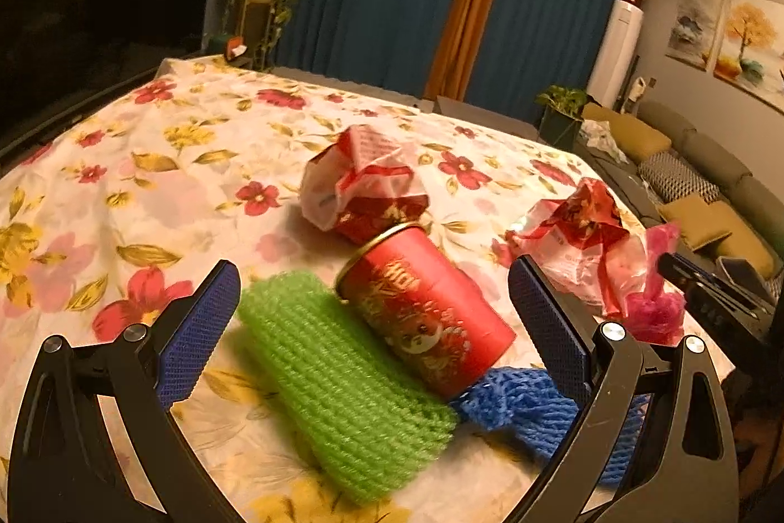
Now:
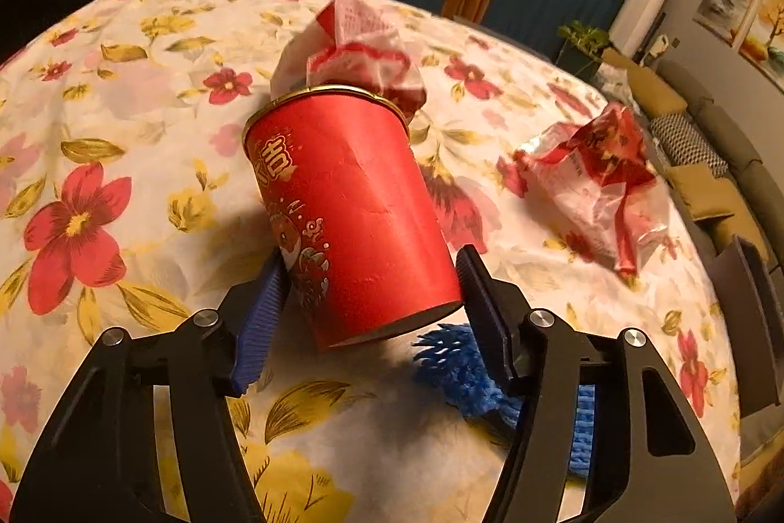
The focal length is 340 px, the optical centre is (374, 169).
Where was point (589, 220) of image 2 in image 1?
[574, 280]
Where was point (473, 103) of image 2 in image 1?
[466, 194]
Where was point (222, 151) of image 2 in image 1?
[267, 258]
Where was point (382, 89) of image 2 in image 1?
[394, 200]
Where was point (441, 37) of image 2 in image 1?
[432, 133]
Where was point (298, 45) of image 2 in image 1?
[320, 165]
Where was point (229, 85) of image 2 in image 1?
[259, 198]
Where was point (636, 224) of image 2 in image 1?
[618, 274]
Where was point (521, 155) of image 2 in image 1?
[511, 235]
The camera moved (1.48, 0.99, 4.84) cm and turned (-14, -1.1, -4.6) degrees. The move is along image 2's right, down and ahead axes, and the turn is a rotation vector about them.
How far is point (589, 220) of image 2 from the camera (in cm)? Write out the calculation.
Match in image 1: (574, 280)
Lens distortion: too large to triangulate
Depth ≈ 19.8 cm
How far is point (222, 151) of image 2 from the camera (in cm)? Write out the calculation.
Match in image 1: (267, 258)
Lens distortion: too large to triangulate
Depth ≈ 17.9 cm
